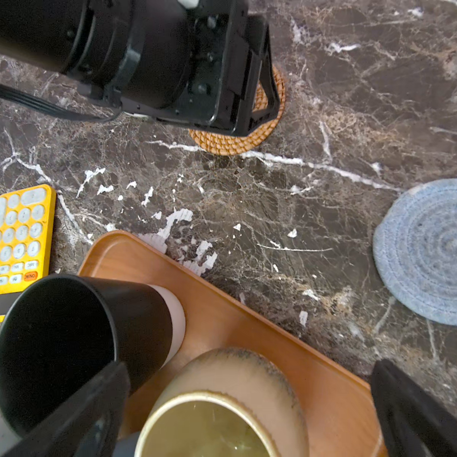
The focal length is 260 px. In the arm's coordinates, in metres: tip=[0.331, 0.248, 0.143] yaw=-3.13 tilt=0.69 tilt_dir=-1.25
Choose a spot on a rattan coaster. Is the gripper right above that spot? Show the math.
Rattan coaster: pixel (223, 145)
Where the gripper would land: (282, 320)
Error right in the picture ≈ -0.053 m
Error up in the picture ≈ 0.156 m
Picture right, in the arm's axes = (cos(yaw), sin(yaw)) = (cos(-3.13), sin(-3.13)) = (-1.000, -0.012)
Picture up, in the arm's axes = (-sin(yaw), cos(yaw)) = (0.012, -1.000)
Move = error right × picture right + error up × picture up = -0.053 × (-1.000, -0.012) + 0.156 × (0.012, -1.000) = (0.055, -0.155) m
New position = tip + move = (0.331, 0.248) + (0.055, -0.155) = (0.386, 0.093) m
Length of the move = √(0.055² + (-0.155)²) = 0.164 m
Lined up (within 0.02 m)? 0.164 ≥ 0.02, so no
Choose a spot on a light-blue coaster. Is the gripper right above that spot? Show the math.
Light-blue coaster: pixel (456, 242)
Where the gripper would land: (282, 320)
Error right in the picture ≈ 0.136 m
Error up in the picture ≈ 0.058 m
Picture right, in the arm's axes = (cos(yaw), sin(yaw)) = (cos(-3.13), sin(-3.13)) = (-1.000, -0.012)
Picture up, in the arm's axes = (-sin(yaw), cos(yaw)) = (0.012, -1.000)
Move = error right × picture right + error up × picture up = 0.136 × (-1.000, -0.012) + 0.058 × (0.012, -1.000) = (-0.135, -0.060) m
New position = tip + move = (0.331, 0.248) + (-0.135, -0.060) = (0.196, 0.188) m
Length of the move = √((-0.135)² + (-0.060)²) = 0.148 m
Lined up (within 0.02 m)? 0.148 ≥ 0.02, so no
